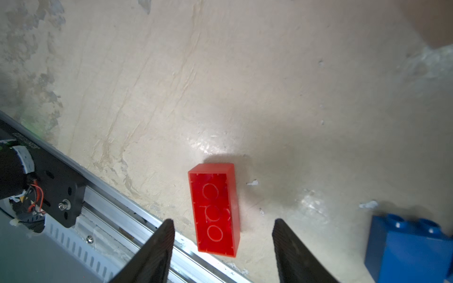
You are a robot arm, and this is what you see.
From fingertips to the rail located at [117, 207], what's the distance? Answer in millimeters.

154

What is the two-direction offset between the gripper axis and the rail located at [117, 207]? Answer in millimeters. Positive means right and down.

-125, 59

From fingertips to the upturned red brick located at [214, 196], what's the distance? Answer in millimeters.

28

